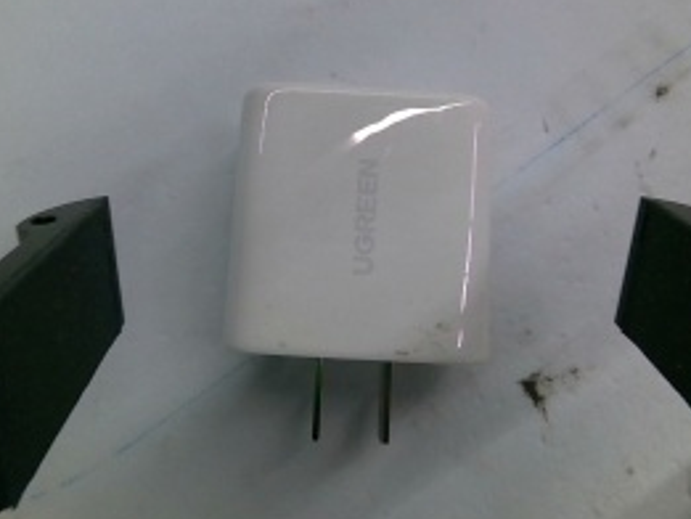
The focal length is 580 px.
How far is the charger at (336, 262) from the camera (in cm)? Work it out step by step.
Physical span ≈ 4.4 cm
Opposite edges: (230, 259), (484, 268)
Span in pixels = √((484 - 230)² + (268 - 259)²) = 254 px
Depth = focal length · physical span / span in pixels = 580 · 4.4 / 254 = 10.0 cm
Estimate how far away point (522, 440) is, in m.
0.12
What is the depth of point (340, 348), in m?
0.10
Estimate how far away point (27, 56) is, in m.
0.13
